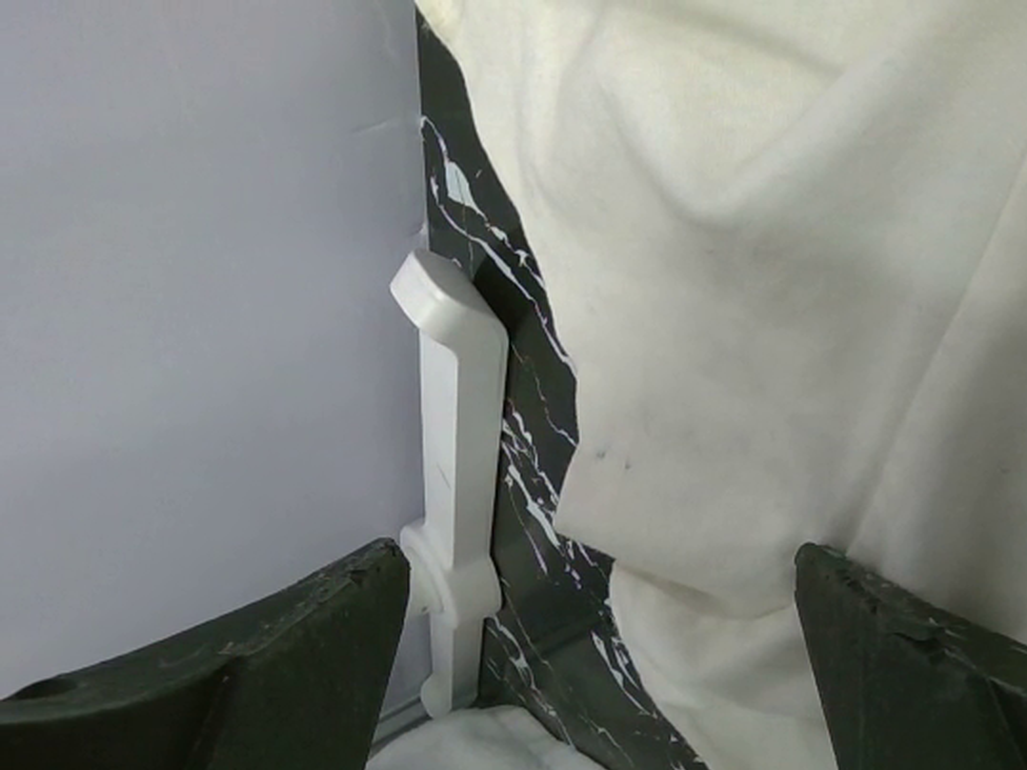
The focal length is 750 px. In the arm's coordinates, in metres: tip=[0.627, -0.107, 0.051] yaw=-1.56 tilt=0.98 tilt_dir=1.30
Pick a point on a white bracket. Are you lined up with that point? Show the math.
White bracket: pixel (463, 338)
Spot straight below the gripper: (715, 508)
Error right in the picture: about -0.106 m
Error up in the picture: about 0.000 m
Picture right, in the arm's axes = (cos(yaw), sin(yaw)) = (cos(-1.56), sin(-1.56)) = (0.011, -1.000)
Picture up, in the arm's axes = (-sin(yaw), cos(yaw)) = (1.000, 0.011)
Move = error right * picture right + error up * picture up = -0.106 * (0.011, -1.000) + 0.000 * (1.000, 0.011) = (-0.001, 0.106) m
Goal = tip + move = (0.627, -0.107) + (-0.001, 0.106) = (0.626, -0.001) m
Length of the move = sqrt((-0.001)^2 + 0.106^2) = 0.106 m
Lined up (within 0.02 m)? 0.106 >= 0.02, so no
